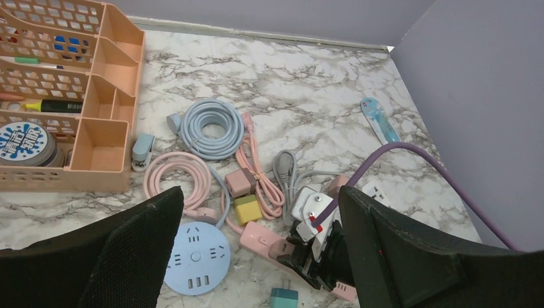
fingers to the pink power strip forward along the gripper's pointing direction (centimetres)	11.4
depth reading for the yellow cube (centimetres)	48.9
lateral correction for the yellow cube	left
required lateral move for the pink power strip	left
